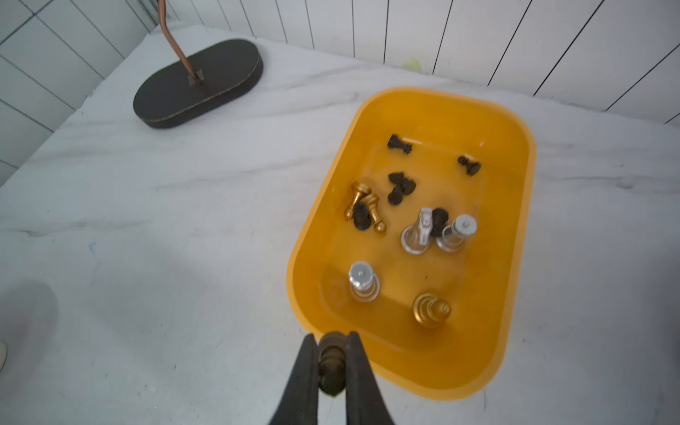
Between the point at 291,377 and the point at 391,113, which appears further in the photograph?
the point at 391,113

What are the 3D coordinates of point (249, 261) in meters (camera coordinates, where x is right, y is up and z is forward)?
(-0.093, -0.053, 0.275)

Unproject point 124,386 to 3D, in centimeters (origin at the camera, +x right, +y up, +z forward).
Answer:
(-21.0, -16.6, 24.2)

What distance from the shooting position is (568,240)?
0.237 meters

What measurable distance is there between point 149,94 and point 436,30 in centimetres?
43.8

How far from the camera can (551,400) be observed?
19.4cm

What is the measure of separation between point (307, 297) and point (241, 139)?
0.243 meters

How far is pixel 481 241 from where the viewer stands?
0.230m

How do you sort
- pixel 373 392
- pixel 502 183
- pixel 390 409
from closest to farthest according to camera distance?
pixel 373 392 → pixel 390 409 → pixel 502 183

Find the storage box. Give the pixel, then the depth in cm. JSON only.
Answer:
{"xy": [438, 110], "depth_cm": 25.5}

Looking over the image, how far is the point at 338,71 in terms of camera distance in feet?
1.229

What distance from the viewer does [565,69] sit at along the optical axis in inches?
10.97

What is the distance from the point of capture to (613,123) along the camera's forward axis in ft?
0.907

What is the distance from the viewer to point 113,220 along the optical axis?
0.324 m

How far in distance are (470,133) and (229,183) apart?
0.976 ft

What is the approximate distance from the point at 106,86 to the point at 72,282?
0.351 meters

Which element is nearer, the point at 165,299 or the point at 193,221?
the point at 165,299

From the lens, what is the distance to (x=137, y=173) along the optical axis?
35.1cm
